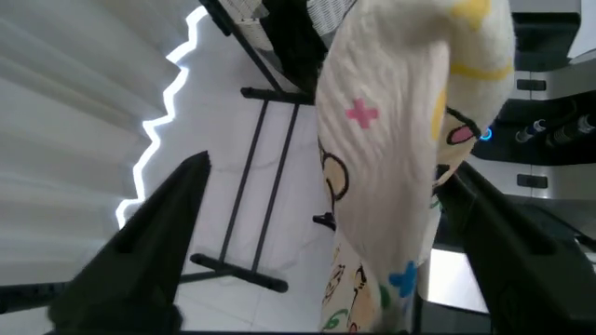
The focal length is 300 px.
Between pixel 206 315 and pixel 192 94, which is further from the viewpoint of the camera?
pixel 192 94

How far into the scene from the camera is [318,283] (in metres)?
1.07

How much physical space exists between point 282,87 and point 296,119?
143mm

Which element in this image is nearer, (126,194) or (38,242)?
(38,242)

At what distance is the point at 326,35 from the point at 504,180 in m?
0.77

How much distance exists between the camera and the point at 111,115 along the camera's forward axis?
1.18 meters

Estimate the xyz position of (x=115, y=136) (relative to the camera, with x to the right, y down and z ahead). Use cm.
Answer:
(-72.3, -13.1, 121.4)

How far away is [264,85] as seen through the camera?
1333 mm

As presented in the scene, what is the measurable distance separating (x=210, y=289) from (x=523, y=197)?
111.3 centimetres

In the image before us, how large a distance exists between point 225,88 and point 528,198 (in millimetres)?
1279

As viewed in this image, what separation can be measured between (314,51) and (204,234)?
0.81m

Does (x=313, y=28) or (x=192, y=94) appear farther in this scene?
(x=192, y=94)

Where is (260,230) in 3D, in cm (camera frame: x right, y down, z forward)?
(-13.7, 23.8, 117.7)

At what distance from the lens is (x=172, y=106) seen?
4.663 feet

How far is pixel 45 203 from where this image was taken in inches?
40.73

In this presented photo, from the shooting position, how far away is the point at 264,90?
128.9 cm

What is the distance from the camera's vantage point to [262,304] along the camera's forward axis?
110.6 centimetres

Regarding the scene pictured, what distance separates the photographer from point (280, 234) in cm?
115.4

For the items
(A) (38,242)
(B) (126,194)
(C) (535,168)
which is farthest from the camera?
(B) (126,194)

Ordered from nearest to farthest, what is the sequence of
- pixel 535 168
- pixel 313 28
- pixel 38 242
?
pixel 535 168, pixel 313 28, pixel 38 242

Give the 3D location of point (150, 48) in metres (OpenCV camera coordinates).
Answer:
(-0.608, -0.503, 1.263)

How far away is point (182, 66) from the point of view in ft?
4.79

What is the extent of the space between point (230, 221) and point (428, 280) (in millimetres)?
1015
